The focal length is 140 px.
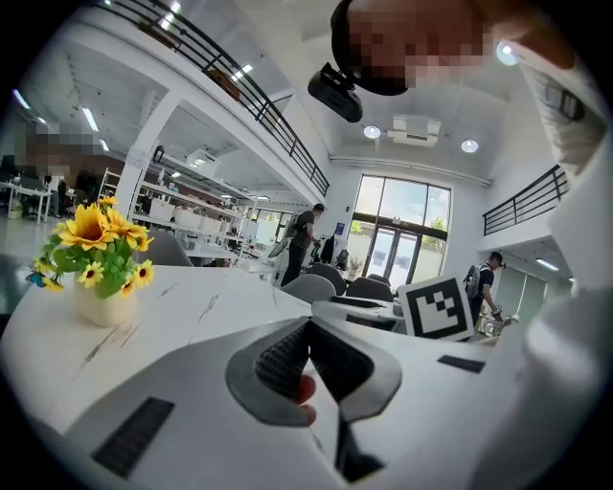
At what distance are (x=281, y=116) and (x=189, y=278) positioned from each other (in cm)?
383.8

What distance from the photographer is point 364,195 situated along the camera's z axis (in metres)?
5.269

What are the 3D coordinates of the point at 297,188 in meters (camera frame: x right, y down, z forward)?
(-0.264, -1.559, 3.759)

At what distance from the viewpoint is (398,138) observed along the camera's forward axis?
3598mm

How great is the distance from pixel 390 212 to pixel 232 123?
5298mm

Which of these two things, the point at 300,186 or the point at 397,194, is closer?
the point at 300,186

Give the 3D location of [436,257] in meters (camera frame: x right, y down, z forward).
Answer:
(4.446, 0.432, 4.008)

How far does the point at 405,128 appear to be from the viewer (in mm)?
3163

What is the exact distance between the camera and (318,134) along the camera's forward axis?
4.410m

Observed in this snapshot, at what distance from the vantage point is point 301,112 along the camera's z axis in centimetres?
343.6

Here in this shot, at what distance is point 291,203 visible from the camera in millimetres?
6287

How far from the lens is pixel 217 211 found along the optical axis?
2308mm

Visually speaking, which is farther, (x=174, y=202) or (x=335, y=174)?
(x=335, y=174)

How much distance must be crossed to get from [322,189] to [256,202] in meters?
3.382

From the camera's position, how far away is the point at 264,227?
7.212m

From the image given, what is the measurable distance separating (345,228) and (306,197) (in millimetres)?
1968

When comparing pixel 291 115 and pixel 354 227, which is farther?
pixel 354 227

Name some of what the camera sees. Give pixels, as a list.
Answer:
- vase [102, 304]
